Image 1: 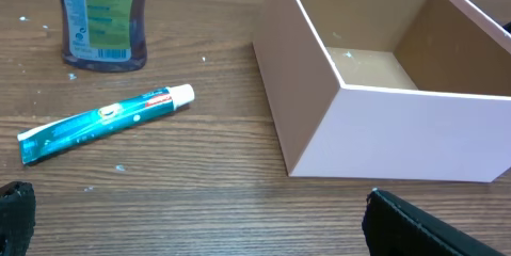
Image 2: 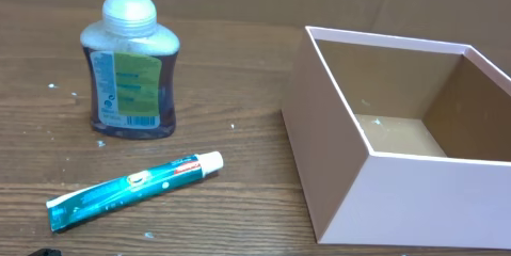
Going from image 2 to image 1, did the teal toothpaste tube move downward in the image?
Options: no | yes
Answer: no
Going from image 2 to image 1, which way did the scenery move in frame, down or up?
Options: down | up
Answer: up
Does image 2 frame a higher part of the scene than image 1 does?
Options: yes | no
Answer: yes
